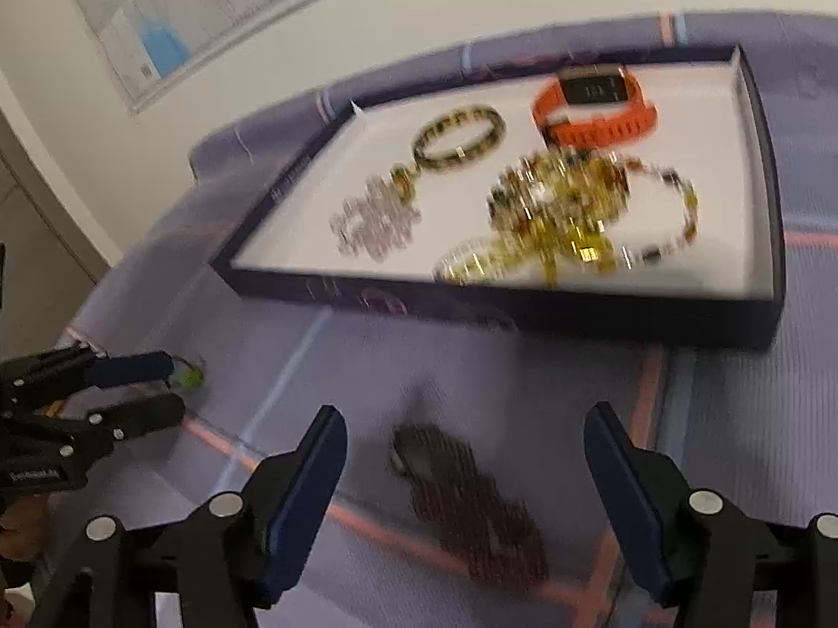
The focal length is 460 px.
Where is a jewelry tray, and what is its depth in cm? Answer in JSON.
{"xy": [686, 303], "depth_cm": 12.6}
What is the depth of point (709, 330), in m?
0.131
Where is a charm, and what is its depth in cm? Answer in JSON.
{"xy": [374, 222], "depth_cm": 26.6}
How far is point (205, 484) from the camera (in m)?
0.177
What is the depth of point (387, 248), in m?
0.244
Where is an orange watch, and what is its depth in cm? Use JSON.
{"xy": [603, 83], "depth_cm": 24.5}
